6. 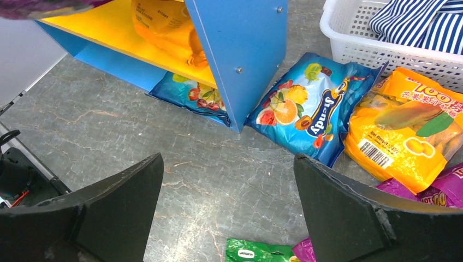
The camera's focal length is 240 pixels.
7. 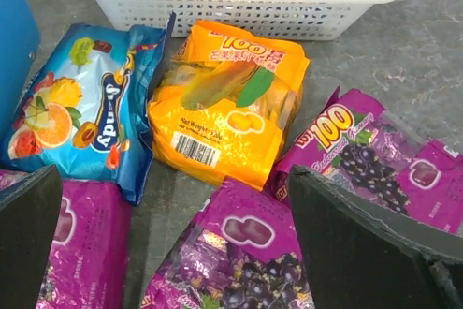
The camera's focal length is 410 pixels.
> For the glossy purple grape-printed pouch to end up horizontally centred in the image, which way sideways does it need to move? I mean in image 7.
left
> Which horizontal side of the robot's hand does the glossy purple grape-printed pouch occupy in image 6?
right
